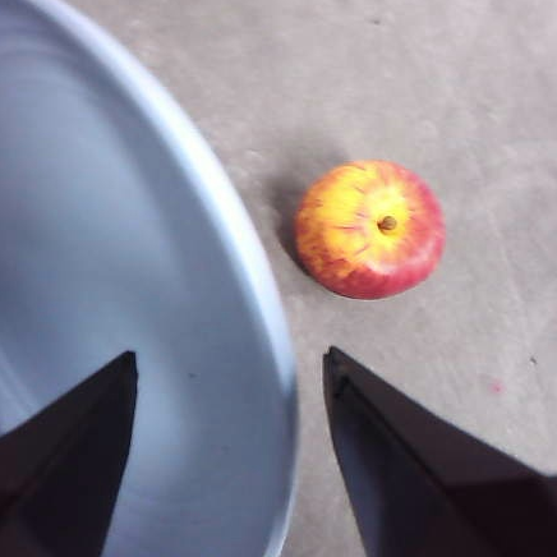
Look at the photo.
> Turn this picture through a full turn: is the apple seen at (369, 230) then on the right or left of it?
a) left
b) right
b
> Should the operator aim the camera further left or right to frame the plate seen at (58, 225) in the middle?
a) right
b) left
b
